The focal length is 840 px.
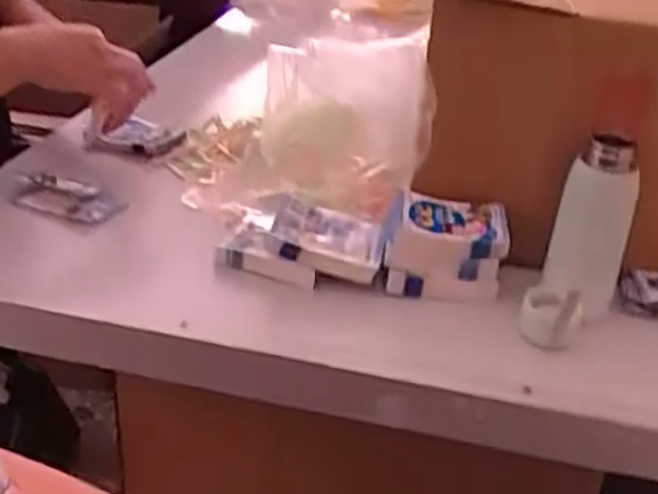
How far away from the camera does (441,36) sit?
728 millimetres

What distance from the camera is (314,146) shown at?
2.561 ft

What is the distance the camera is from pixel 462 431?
0.670 meters

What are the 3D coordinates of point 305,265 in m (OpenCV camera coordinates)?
(-0.021, 0.017, 0.752)

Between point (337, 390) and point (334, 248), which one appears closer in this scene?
point (337, 390)

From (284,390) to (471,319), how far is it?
18.4 cm

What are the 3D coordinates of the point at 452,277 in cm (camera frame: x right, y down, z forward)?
(11.1, 2.7, 75.3)

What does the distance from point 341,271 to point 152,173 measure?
0.323 meters

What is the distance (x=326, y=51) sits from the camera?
0.717m

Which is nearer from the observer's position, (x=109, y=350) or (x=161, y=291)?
(x=109, y=350)

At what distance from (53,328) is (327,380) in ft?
0.781

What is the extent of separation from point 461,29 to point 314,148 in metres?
0.173

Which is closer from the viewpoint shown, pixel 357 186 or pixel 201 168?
pixel 357 186

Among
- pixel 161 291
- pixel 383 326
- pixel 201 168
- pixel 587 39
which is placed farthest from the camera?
pixel 161 291

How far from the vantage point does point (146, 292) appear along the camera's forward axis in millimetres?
1053

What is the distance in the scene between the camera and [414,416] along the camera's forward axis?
0.674 metres

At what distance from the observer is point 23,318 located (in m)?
0.724

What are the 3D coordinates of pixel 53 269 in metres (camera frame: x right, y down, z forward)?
(-0.355, 0.029, 1.100)

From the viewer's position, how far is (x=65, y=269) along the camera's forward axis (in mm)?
1092

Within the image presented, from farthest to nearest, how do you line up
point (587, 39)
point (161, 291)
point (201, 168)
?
point (161, 291) > point (201, 168) > point (587, 39)

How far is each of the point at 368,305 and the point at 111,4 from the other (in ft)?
3.281

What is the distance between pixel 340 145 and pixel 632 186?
259 mm

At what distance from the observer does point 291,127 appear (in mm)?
780
